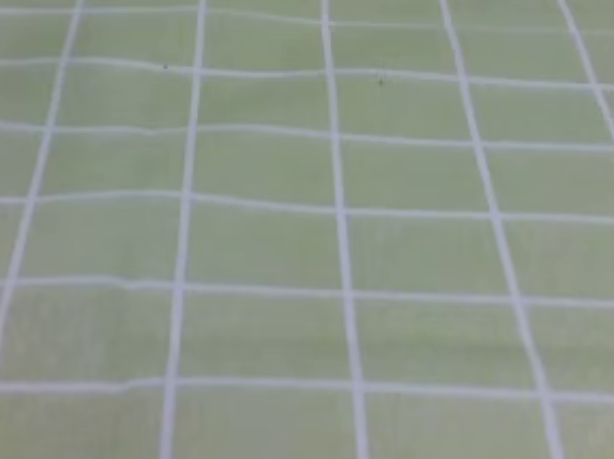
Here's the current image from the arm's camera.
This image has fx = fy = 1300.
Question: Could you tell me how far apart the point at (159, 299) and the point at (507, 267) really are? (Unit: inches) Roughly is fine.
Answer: Roughly 4 in

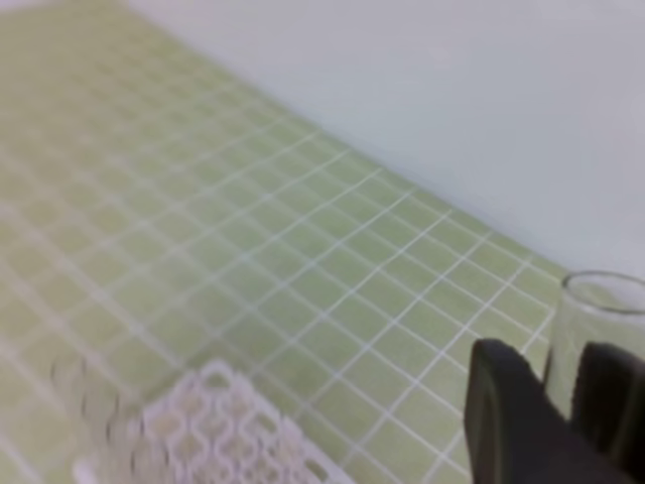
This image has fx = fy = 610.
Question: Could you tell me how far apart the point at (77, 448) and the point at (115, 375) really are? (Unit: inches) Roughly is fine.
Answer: Roughly 2 in

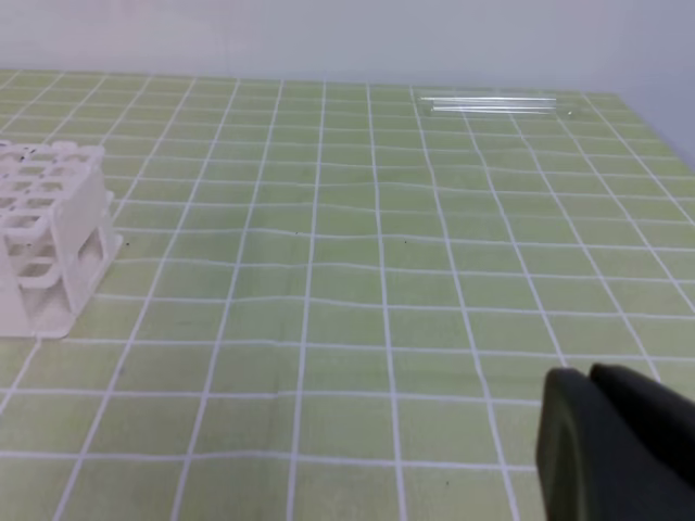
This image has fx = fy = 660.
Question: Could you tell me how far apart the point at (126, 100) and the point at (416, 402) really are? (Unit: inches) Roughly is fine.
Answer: Roughly 19 in

